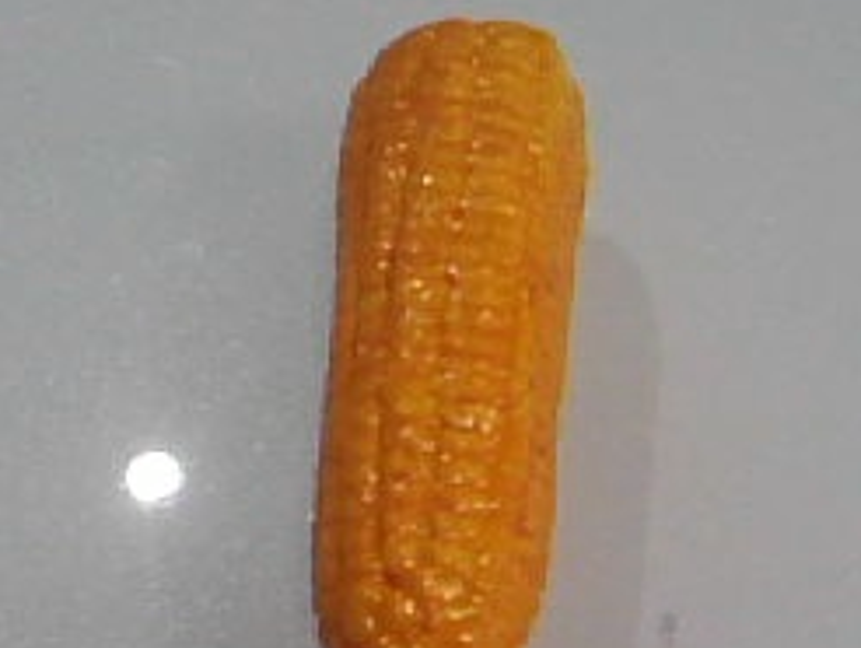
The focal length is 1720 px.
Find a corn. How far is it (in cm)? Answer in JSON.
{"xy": [460, 152], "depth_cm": 29.0}
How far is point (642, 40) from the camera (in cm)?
35.9
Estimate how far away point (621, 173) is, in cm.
34.4
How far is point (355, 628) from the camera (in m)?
0.266
